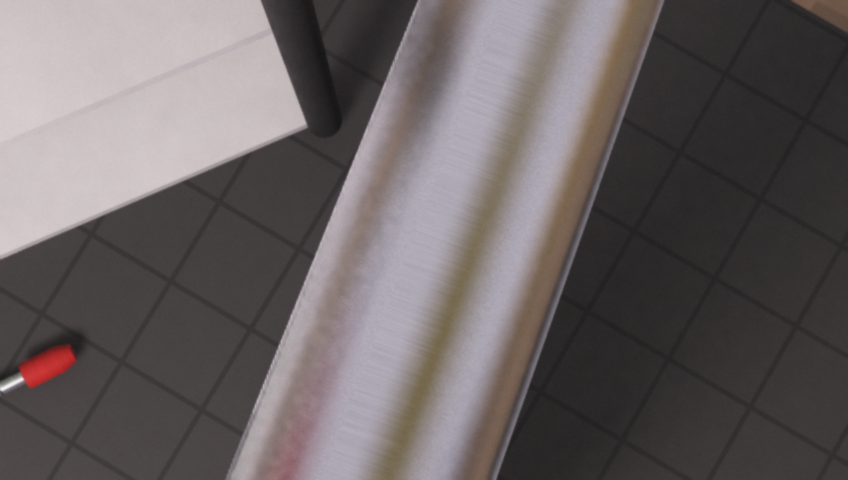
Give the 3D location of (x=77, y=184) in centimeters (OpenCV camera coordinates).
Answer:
(-16.6, -2.7, 79.7)

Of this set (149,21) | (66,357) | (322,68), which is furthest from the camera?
(66,357)

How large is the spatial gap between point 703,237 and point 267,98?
22.2cm

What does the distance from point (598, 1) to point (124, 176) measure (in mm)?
388

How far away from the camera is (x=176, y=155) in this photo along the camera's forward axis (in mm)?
799

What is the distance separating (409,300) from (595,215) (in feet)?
1.266

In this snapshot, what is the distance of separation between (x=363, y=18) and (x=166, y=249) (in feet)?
0.487

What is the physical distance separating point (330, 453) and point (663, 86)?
0.439 meters

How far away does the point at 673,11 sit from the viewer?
81.7cm

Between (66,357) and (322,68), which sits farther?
(66,357)

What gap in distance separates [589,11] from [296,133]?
36.5 cm

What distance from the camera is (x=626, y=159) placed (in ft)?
2.653

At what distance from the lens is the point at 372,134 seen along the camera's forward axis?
0.462 meters

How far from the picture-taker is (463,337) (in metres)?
0.431

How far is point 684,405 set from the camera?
2.610 feet

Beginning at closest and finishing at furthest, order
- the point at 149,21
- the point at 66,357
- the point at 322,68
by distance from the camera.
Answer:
the point at 149,21 → the point at 322,68 → the point at 66,357

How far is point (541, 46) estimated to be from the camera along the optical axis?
45.4 centimetres

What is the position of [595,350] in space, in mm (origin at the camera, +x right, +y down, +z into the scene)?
(83, 53, 798)

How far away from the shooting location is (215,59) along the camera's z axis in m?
0.804

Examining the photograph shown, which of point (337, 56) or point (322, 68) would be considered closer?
point (322, 68)

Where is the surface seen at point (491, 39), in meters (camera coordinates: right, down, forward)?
(0.018, -0.055, 0.453)

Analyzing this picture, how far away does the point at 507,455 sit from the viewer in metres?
0.793
